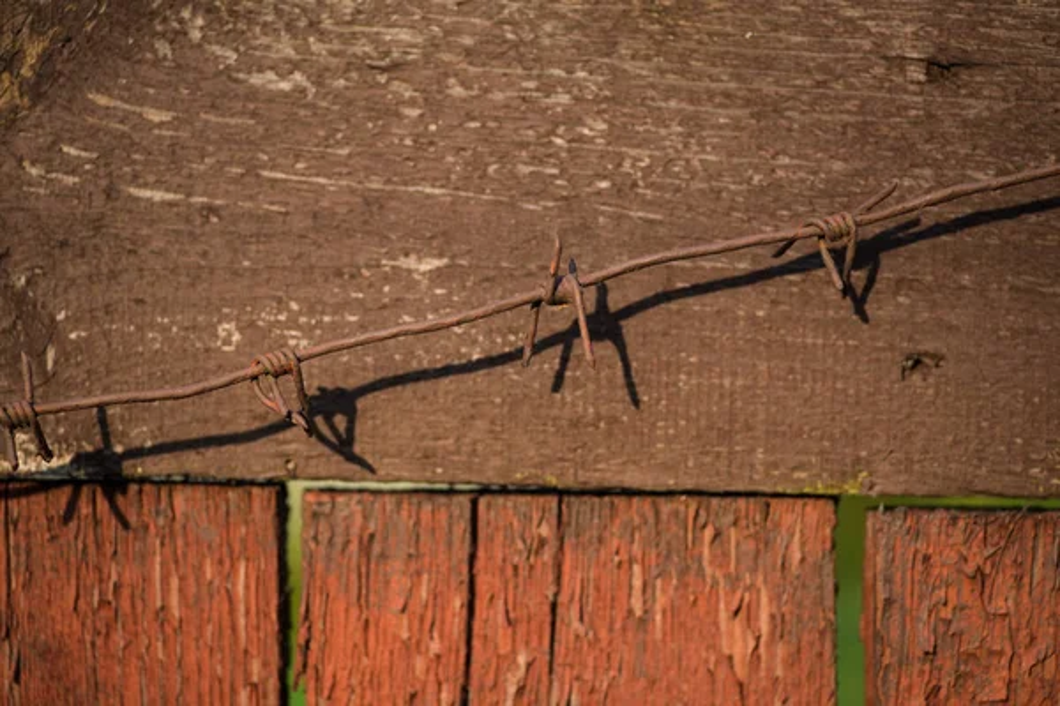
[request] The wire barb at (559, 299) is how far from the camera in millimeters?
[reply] about 402 mm
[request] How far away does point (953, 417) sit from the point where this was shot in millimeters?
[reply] about 420 mm
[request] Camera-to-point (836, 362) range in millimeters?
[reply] about 419 mm
